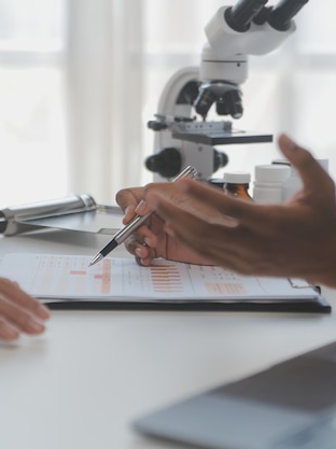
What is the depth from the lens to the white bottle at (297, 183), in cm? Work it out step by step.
Edges: (271, 164), (329, 164)
Real size across the view ≈ 8.4 cm
Apparent size = 329 − 271 = 58 px
Focal length ≈ 890 px
Distance from the camera = focal length × real size / apparent size = 890 × 8.4 / 58 = 128.9 cm
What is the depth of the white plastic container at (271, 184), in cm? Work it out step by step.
Edges: (271, 164), (271, 204)
Real size across the view ≈ 5.9 cm
Apparent size = 204 − 164 = 40 px
Distance from the camera = focal length × real size / apparent size = 890 × 5.9 / 40 = 131.3 cm
